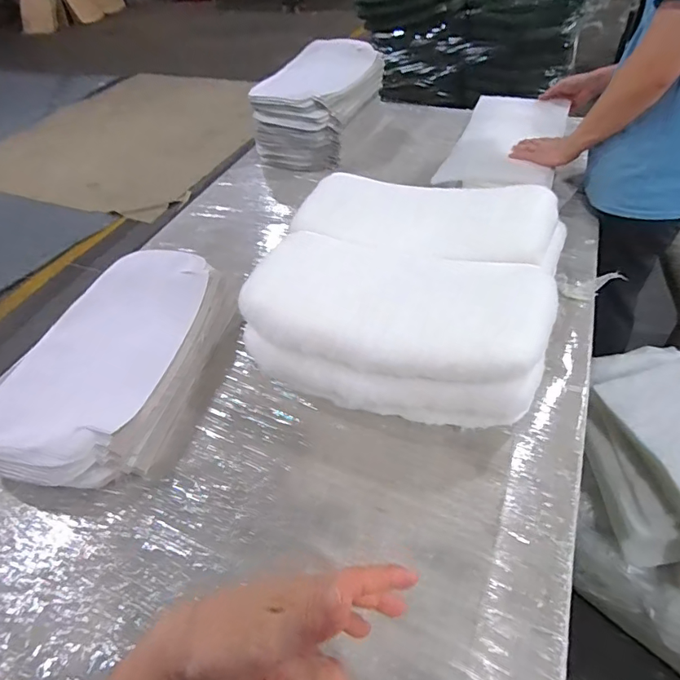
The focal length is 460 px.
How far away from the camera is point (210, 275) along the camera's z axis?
0.88m

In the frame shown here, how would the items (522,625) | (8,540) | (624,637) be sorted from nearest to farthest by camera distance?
(522,625), (8,540), (624,637)

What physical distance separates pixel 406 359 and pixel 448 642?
0.34 m

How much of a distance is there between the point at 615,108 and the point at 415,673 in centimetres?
100.7

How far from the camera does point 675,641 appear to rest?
921 mm

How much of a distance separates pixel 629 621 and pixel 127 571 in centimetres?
105.8

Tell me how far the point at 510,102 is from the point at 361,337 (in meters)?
1.09

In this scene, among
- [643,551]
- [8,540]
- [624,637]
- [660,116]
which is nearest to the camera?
[8,540]

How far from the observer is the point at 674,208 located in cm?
95.8

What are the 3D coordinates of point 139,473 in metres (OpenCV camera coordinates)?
(-0.300, 0.200, 0.695)

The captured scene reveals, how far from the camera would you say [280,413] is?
0.73 metres

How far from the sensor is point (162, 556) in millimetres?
625

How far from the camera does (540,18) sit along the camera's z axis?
1.89 m

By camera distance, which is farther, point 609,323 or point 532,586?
point 609,323

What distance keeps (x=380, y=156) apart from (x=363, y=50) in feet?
1.13

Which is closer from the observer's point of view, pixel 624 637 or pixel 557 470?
pixel 557 470

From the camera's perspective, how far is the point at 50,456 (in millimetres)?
653

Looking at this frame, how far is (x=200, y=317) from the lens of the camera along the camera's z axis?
2.768ft

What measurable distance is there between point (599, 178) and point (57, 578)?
1211 millimetres

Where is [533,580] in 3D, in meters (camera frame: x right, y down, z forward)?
(0.241, 0.300, 0.578)

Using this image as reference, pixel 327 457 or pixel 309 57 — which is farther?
pixel 309 57

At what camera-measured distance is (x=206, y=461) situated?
69.9 centimetres

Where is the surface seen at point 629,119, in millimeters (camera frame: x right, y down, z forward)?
(556, -425, 893)
